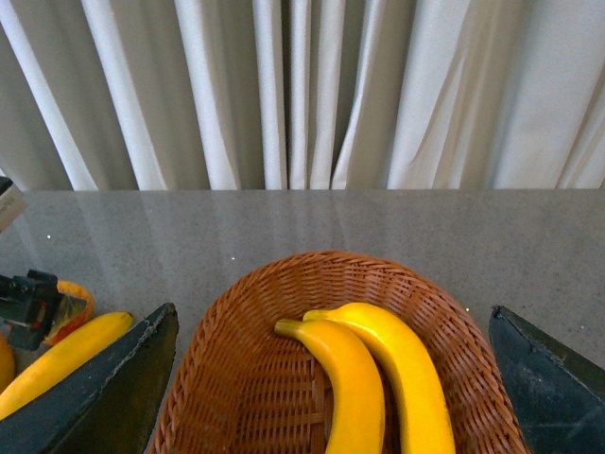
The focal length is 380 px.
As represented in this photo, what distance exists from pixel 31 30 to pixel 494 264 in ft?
2.322

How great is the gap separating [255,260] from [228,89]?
27.2cm

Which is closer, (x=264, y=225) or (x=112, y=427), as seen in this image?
(x=112, y=427)

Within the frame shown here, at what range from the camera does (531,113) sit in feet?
1.876

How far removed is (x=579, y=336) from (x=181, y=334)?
416 millimetres

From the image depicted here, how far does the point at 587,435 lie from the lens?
70 mm

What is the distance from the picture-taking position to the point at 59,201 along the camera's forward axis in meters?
0.644

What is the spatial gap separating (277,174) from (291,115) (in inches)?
4.04

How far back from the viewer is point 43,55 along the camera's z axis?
54.4 centimetres

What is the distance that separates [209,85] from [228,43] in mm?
67

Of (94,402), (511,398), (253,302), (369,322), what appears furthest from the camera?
(253,302)

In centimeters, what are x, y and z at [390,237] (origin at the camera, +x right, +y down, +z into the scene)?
(12.6, 0.9, 53.9)

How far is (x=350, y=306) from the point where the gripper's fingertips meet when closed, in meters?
0.264

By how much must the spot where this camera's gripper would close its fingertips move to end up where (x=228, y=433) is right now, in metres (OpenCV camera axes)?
(-0.066, 0.135, 0.191)

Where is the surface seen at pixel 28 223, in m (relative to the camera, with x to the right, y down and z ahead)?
(-0.430, -0.012, 0.586)

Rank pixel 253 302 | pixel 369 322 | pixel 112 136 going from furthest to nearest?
pixel 112 136 > pixel 253 302 > pixel 369 322

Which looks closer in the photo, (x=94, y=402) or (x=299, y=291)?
(x=94, y=402)

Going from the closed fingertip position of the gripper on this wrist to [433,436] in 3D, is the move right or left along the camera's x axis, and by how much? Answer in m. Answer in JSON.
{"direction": "right", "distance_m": 0.081}

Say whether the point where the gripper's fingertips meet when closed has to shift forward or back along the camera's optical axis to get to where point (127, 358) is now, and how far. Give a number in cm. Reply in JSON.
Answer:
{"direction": "back", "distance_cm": 2.5}

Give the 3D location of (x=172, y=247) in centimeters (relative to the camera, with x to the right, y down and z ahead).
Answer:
(-18.3, 2.2, 52.9)

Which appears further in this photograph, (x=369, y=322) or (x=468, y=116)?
(x=468, y=116)

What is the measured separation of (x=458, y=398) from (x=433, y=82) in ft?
1.375

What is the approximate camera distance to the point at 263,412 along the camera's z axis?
31.0cm

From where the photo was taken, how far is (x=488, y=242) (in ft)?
1.718

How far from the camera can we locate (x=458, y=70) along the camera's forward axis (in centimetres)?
51.9

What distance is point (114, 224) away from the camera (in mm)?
581

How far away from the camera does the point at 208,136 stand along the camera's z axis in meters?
0.603
